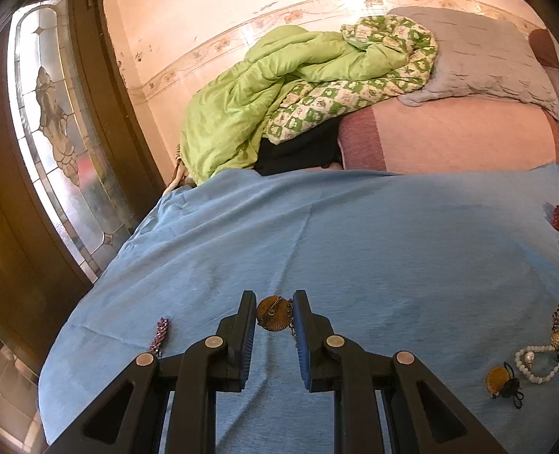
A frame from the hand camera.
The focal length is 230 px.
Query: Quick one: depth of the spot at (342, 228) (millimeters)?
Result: about 346 millimeters
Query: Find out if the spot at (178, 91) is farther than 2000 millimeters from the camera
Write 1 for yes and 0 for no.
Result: 0
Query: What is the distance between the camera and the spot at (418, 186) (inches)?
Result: about 15.7 inches
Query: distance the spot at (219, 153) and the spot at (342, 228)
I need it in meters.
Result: about 0.398 meters
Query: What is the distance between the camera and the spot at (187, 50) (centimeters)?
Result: about 71.8 centimeters
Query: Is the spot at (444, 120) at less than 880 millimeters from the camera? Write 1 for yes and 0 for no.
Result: 1
